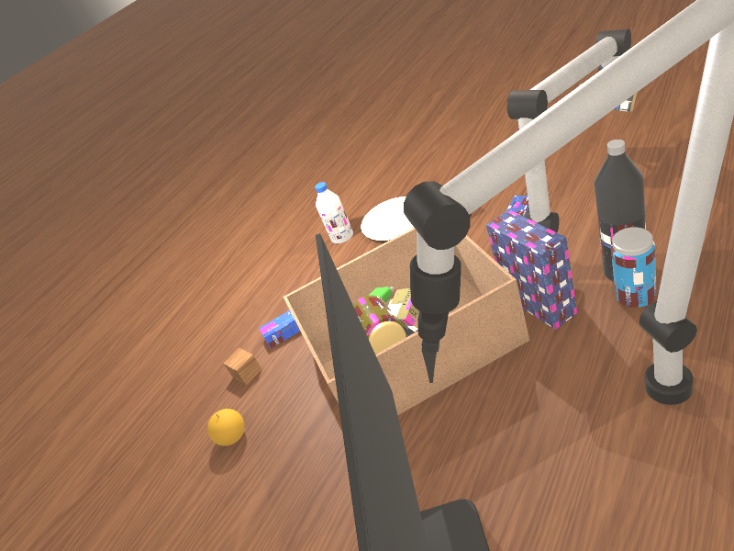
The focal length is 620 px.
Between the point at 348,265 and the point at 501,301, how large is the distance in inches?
14.10

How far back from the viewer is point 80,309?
1919 mm

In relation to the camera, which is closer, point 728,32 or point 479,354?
point 728,32

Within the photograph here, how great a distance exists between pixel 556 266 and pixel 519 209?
0.381 meters

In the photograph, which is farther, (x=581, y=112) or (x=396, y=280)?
(x=396, y=280)

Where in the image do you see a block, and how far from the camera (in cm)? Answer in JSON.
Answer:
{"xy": [242, 365], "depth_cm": 141.0}

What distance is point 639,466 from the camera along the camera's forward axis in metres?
1.004

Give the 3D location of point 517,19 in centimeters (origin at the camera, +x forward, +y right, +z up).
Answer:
(255.1, 61.4, 104.7)

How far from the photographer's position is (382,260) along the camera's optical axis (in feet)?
4.584

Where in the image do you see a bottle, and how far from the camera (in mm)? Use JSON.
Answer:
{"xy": [617, 199], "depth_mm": 1174}

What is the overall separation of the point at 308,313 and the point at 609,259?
2.137 ft

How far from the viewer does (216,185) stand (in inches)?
89.25

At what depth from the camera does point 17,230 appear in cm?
253.5

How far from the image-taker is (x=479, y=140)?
1.923m

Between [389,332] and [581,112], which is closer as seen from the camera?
[581,112]

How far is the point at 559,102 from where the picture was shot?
703 millimetres

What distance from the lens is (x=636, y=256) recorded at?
1.161 m

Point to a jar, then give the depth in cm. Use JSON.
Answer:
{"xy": [634, 266], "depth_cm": 117.3}

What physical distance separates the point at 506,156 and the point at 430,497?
2.118 feet

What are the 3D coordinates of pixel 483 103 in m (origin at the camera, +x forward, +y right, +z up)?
(2.100, 0.391, 0.580)
